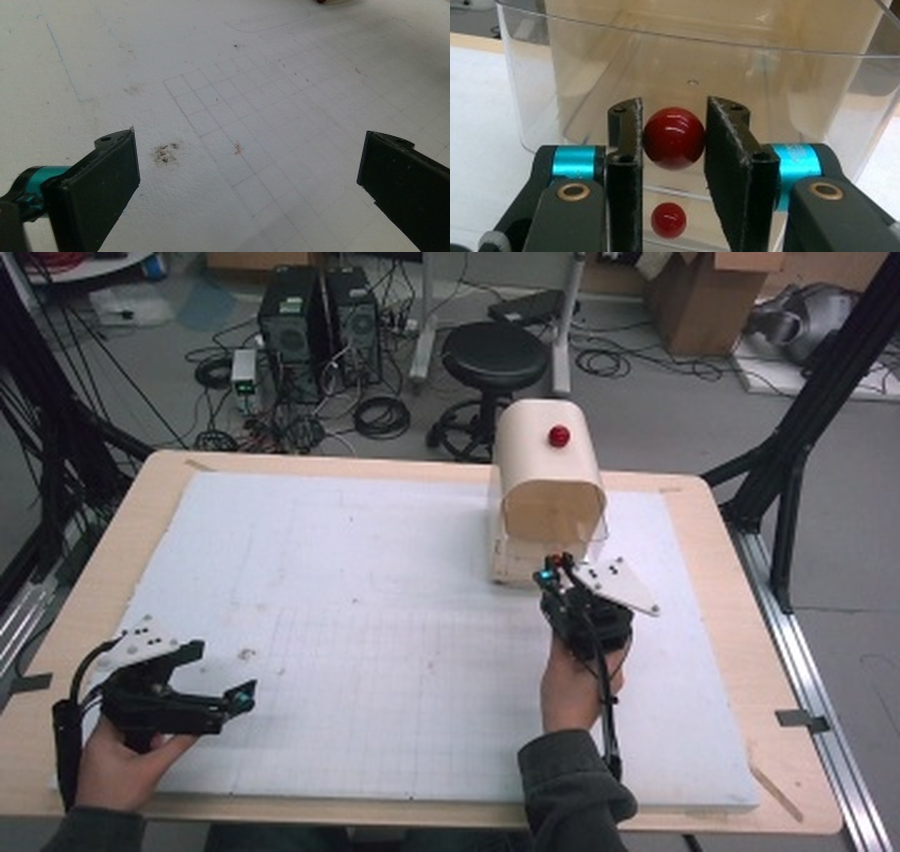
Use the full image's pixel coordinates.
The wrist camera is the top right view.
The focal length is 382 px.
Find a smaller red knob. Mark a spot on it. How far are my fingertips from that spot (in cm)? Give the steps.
Where the fingertips would meet: pixel (665, 139), depth ~ 11.2 cm
Smaller red knob: pixel (667, 221), depth ~ 17.9 cm
Forward = object depth - fingertip depth = 17.9 - 11.2 = 6.7 cm
Right of the fingertips ~ 0.7 cm
Down from the fingertips ~ 4.3 cm
Distance = sqrt(forward**2 + right**2 + down**2) = sqrt(6.7**2 + 0.7**2 + 4.3**2) = 8.0 cm
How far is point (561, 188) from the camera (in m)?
0.069
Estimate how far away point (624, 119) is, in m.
0.097
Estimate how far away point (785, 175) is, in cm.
8.0
